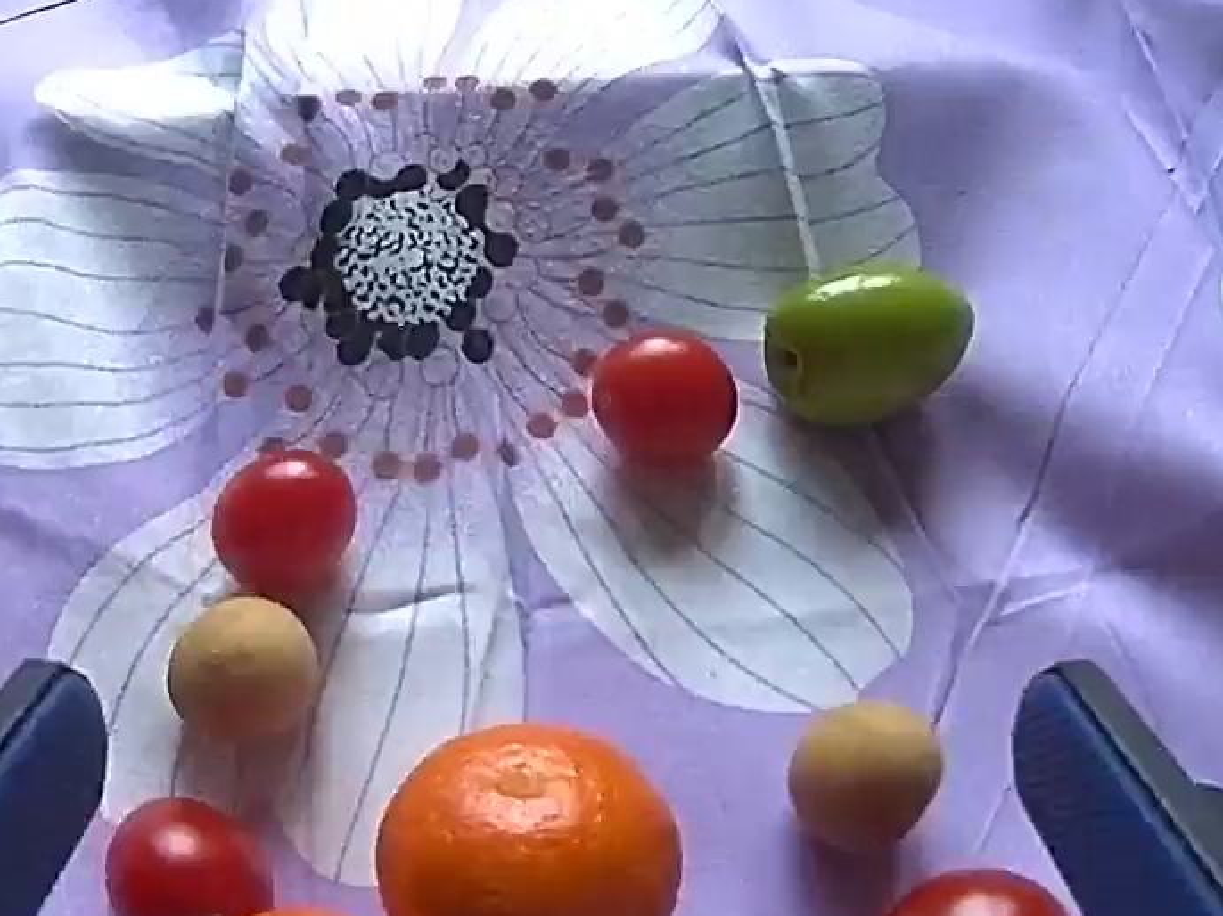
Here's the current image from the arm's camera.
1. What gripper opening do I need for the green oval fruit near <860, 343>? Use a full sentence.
The real-world width of the green oval fruit near <860, 343> is close to 4.2 centimetres.
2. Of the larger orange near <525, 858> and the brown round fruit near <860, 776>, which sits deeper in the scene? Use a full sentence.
Between the larger orange near <525, 858> and the brown round fruit near <860, 776>, the greater distance from the camera belongs to the brown round fruit.
